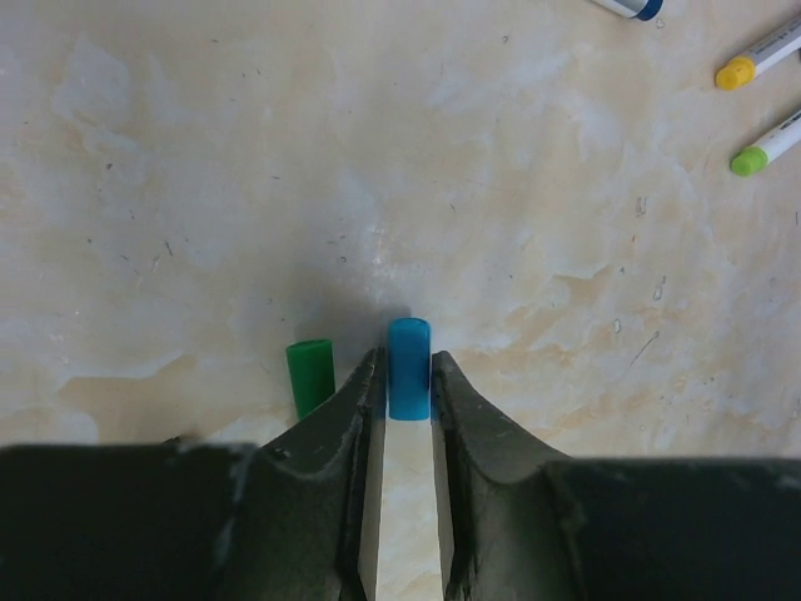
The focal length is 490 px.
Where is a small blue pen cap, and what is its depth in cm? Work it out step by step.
Pixel: (409, 334)
Edges: (409, 318), (409, 420)
Size in the image = 420 - 318 = 102 px
Actual size ≈ 3.1 cm
Depth = focal length × actual size / size in the image = 490 × 3.1 / 102 = 14.9 cm
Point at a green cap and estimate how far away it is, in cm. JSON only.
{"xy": [752, 159], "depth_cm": 19.2}
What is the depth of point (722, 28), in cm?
17.8
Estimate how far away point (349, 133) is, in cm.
13.2
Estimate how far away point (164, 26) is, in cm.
10.9
